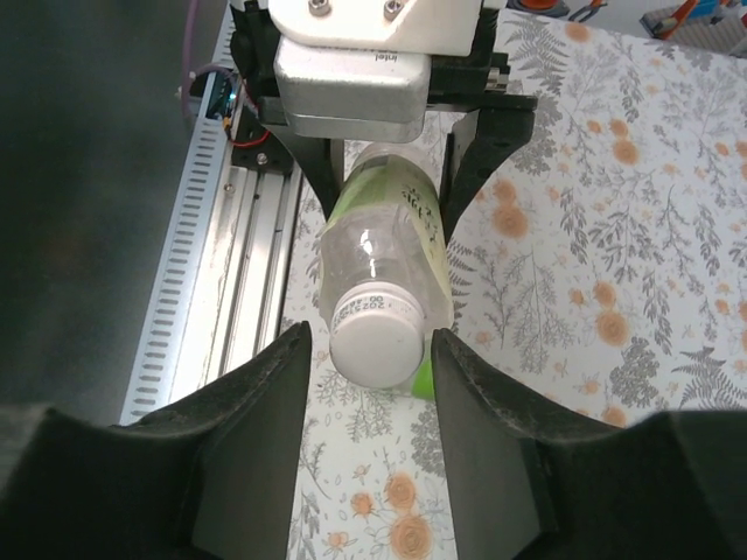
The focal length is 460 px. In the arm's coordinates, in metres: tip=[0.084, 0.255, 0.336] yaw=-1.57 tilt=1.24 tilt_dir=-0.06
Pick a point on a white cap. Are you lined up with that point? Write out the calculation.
White cap: pixel (377, 337)
Where the gripper would land, going straight down: (370, 337)
Offset right in the image: about 0.001 m
Offset up in the image: about -0.003 m
Image right, in the arm's axes = (cos(yaw), sin(yaw)) = (cos(-1.57), sin(-1.57)) = (0.001, -1.000)
Image up, in the arm's axes = (-sin(yaw), cos(yaw)) = (1.000, 0.001)
Move = offset right * image right + offset up * image up = 0.001 * (0.001, -1.000) + (-0.003) * (1.000, 0.001) = (-0.003, -0.001) m
Goal = tip + move = (0.084, 0.255) + (-0.003, -0.001) = (0.081, 0.254) m
Length of the move = sqrt((-0.003)^2 + (-0.001)^2) = 0.003 m
Lined up (within 0.02 m)? 0.003 < 0.02, so yes
